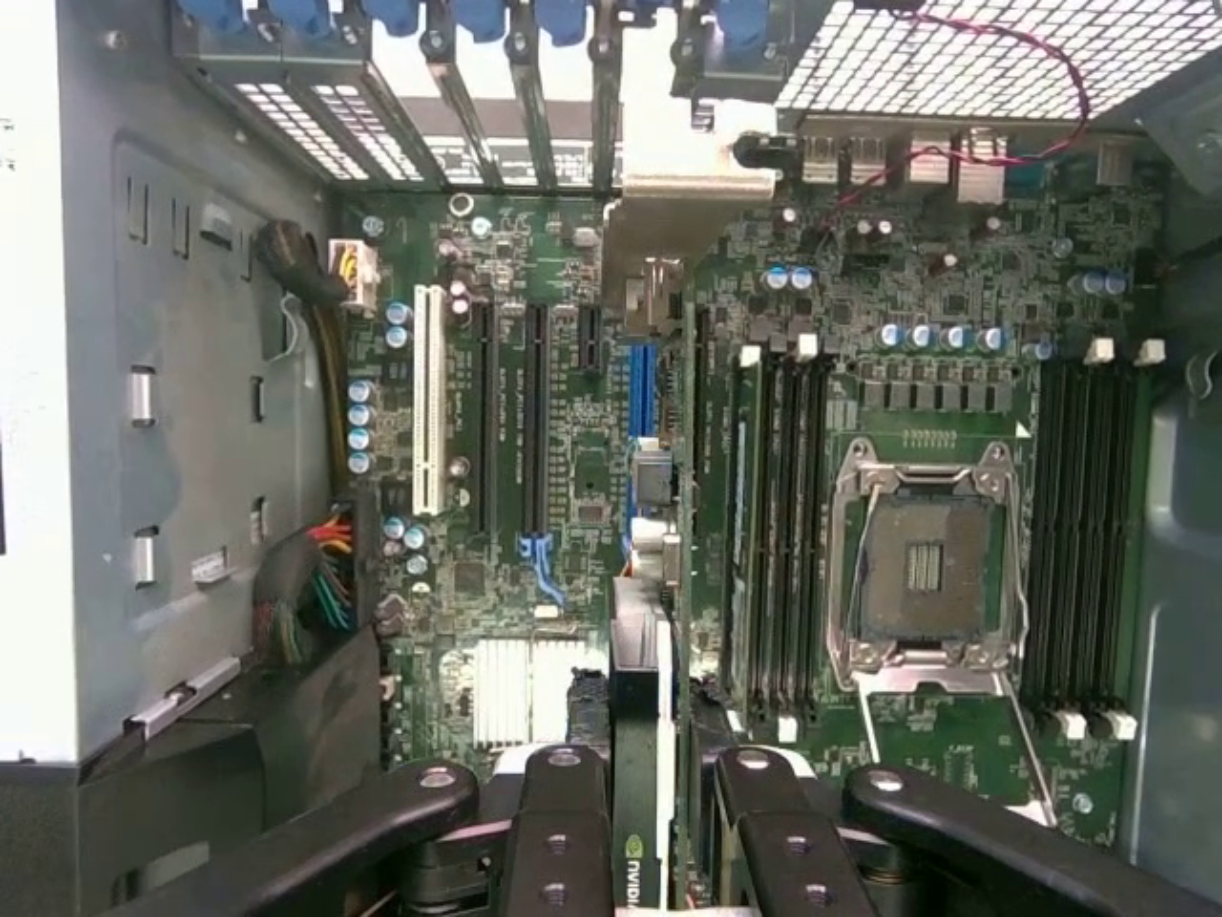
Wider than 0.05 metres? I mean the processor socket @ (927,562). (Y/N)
Y.
